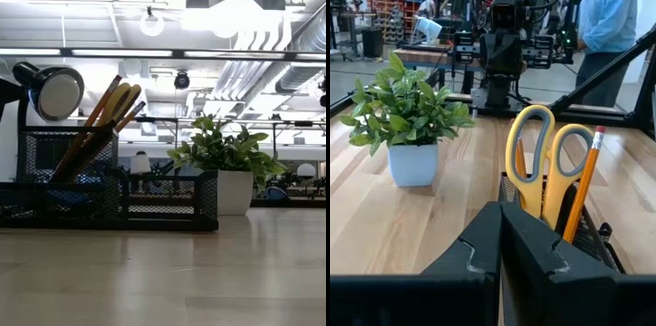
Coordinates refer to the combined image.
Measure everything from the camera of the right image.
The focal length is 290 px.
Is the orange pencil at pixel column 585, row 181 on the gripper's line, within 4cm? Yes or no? no
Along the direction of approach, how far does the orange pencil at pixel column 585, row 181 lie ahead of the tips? 0.119m
